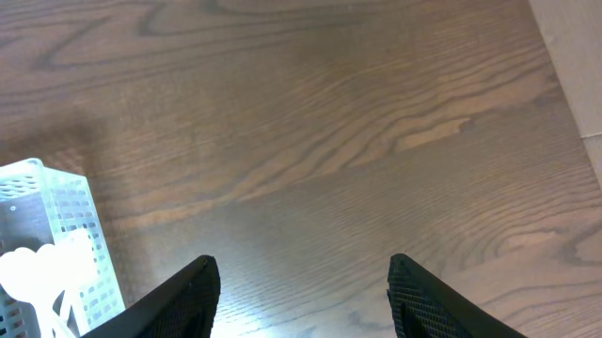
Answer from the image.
Operator: The white basket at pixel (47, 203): how far in front of the fingers, along the direction the hand points?
(A) 0.31 m
(B) 0.93 m
(C) 0.18 m
(D) 0.54 m
Robot: C
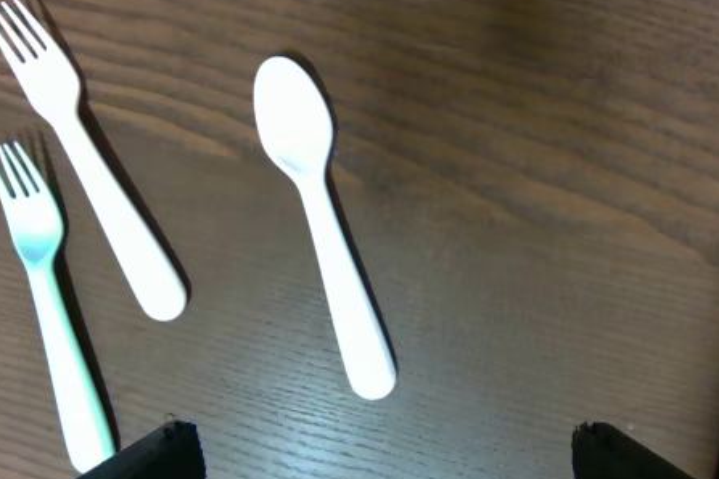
Operator: The white spoon at pixel (293, 118): how far in front of the fingers, along the direction the hand points?
(A) 0.17 m
(B) 0.34 m
Robot: A
